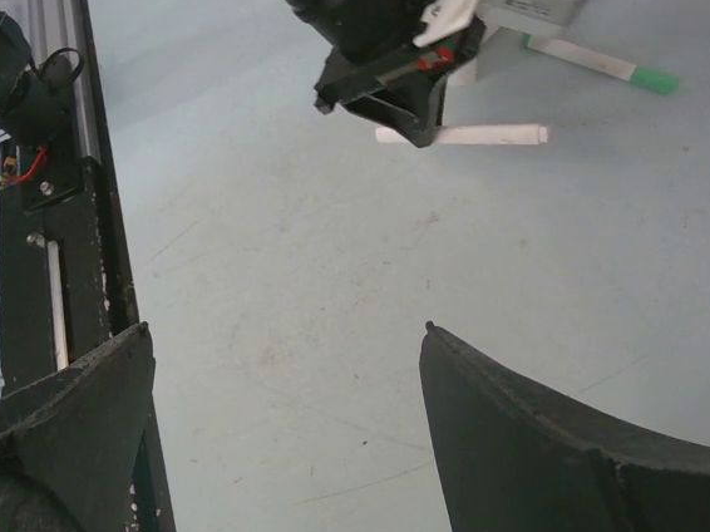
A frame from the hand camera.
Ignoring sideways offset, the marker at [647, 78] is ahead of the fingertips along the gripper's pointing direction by 29.7 cm.
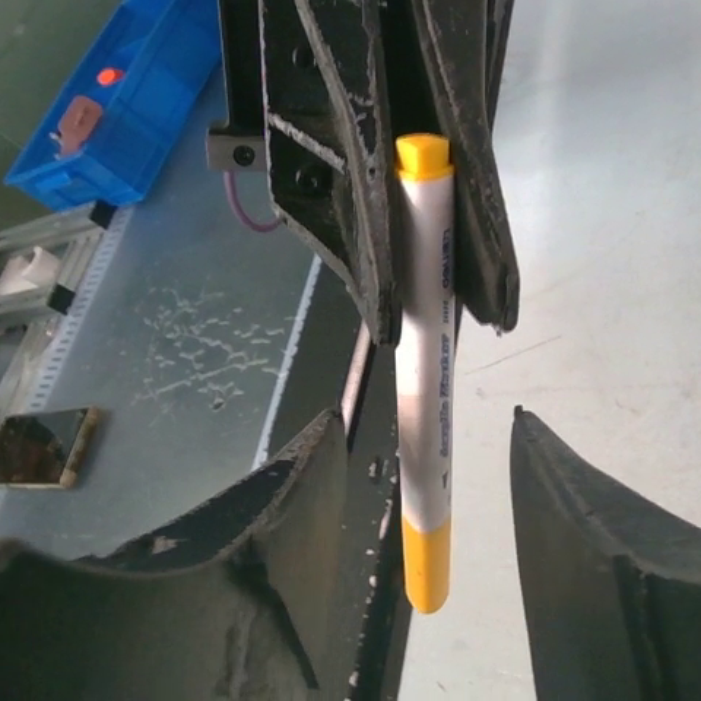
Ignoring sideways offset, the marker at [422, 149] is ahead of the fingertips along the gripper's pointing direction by 2.2 cm.
